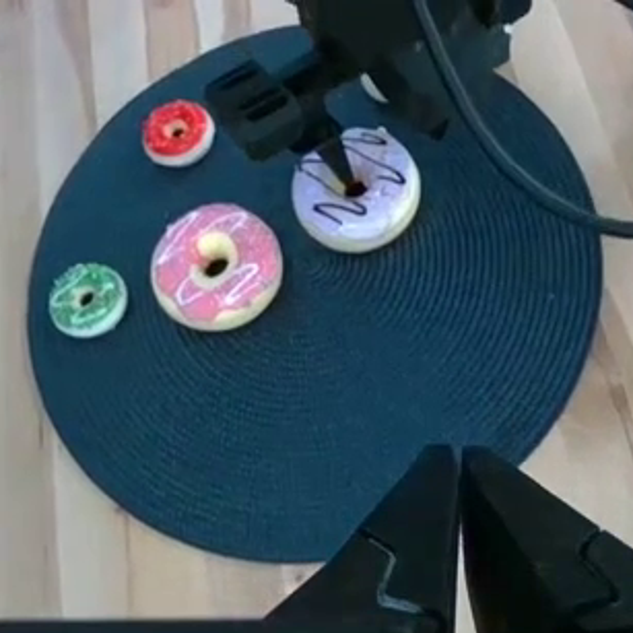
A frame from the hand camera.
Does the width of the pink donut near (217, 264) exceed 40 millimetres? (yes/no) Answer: Yes
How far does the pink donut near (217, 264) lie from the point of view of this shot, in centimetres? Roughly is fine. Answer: 44 centimetres
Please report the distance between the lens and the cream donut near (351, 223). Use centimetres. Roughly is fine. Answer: 41 centimetres
